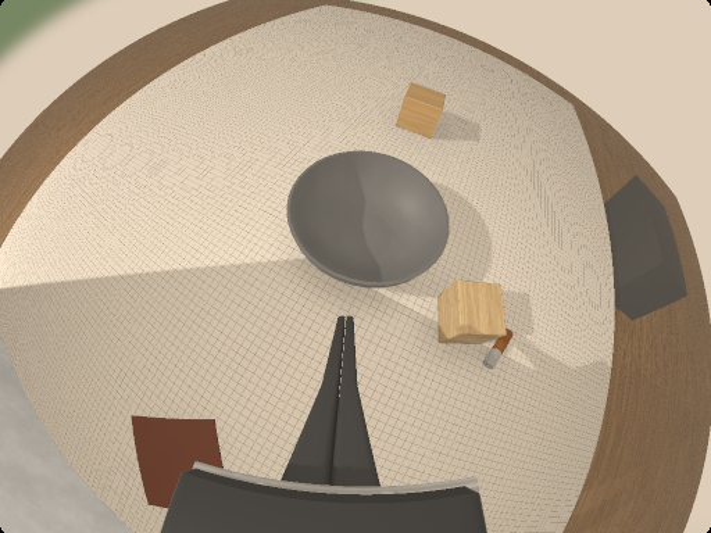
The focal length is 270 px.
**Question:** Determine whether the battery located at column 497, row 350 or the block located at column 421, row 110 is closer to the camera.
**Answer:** The battery is nearer.

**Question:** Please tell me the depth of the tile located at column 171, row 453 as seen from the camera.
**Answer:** 18.6 centimetres or so.

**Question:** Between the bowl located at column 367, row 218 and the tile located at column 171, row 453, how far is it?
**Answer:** Just about 34.3 centimetres.

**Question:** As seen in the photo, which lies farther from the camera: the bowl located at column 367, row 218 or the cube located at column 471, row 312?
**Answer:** That would be the bowl.

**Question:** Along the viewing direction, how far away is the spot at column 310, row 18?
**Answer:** I'd estimate 68.1 centimetres.

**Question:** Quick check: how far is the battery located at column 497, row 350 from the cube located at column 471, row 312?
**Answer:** About 7.4 centimetres.

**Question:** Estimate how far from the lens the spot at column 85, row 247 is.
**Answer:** Somewhere near 25.9 centimetres.

